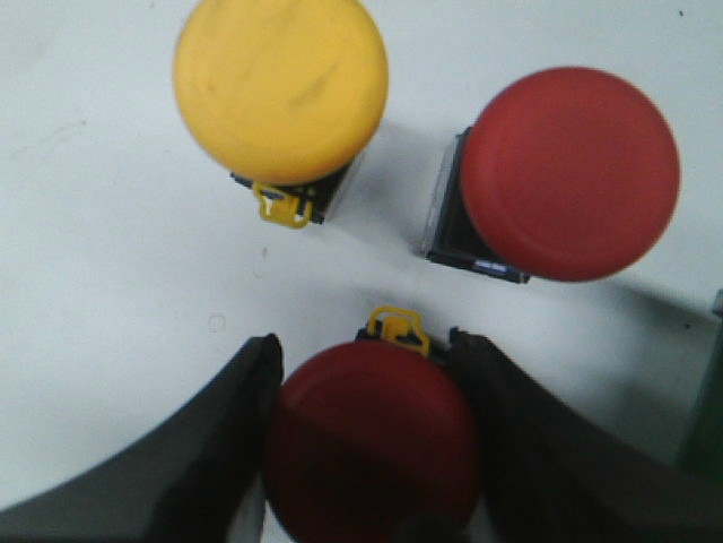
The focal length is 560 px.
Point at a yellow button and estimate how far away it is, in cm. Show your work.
Pixel: (280, 85)
Opposite edges: (181, 114), (383, 114)
Span in the image = 383 - 181 = 202 px
Actual span: about 3.6 cm
Distance = focal length * actual span / span in the image = 560 * 3.6 / 202 = 10.0 cm
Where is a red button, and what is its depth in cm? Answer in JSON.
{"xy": [373, 434], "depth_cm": 9.2}
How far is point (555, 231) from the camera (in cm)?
9.7
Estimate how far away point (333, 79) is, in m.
0.097
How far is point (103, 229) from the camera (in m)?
0.171
